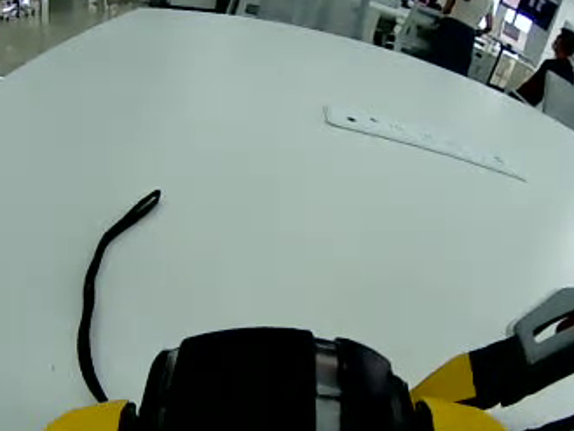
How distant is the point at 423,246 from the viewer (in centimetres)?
26.4

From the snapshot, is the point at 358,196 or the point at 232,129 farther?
the point at 232,129

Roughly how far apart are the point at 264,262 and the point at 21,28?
15.817 feet

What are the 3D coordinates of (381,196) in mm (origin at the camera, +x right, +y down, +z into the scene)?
(79, -17, 304)

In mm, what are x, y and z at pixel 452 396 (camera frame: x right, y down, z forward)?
(64, 69, 120)

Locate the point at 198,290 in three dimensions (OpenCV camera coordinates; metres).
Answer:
(-0.048, 0.040, 0.193)

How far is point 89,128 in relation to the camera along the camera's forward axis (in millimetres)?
297

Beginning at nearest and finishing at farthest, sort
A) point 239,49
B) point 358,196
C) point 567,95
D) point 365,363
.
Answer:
point 365,363 < point 358,196 < point 239,49 < point 567,95

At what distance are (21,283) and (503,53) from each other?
157.87 inches

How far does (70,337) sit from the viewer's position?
15.1 centimetres

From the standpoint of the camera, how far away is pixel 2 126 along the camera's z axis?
0.28 m

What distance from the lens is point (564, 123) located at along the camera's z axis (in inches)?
45.20

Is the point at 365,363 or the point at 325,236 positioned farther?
the point at 325,236

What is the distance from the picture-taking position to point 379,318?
0.667 feet

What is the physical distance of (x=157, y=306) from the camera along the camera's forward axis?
17.9 centimetres

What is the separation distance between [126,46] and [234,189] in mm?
410

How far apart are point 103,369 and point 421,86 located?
0.70 m

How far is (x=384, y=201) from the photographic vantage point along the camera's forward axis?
0.30 meters

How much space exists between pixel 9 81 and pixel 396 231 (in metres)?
0.49

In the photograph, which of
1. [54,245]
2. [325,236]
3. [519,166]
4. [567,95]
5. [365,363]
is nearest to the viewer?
[365,363]

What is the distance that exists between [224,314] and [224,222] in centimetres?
7.2

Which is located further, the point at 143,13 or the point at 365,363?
the point at 143,13

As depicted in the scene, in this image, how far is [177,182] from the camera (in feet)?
0.86
